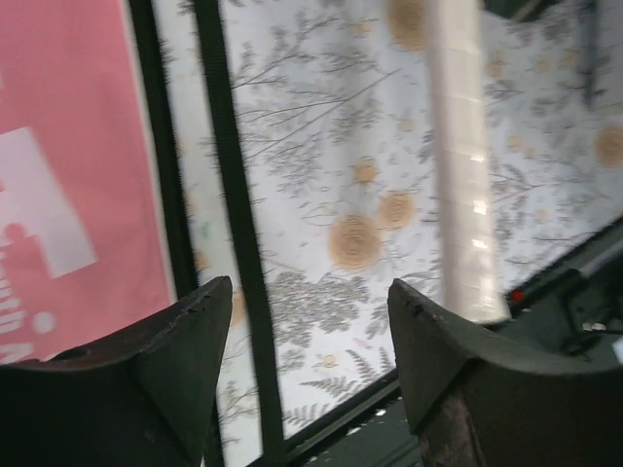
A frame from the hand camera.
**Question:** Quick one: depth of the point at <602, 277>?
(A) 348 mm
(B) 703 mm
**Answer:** A

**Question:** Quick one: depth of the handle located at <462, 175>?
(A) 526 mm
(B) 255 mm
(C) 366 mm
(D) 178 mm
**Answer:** D

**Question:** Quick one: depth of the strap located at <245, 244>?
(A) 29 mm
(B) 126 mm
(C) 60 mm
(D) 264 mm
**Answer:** D

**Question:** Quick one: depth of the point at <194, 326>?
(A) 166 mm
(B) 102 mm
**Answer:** B

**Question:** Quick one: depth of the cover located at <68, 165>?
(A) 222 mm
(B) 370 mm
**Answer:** A

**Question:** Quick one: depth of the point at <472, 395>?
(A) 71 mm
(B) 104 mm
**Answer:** A

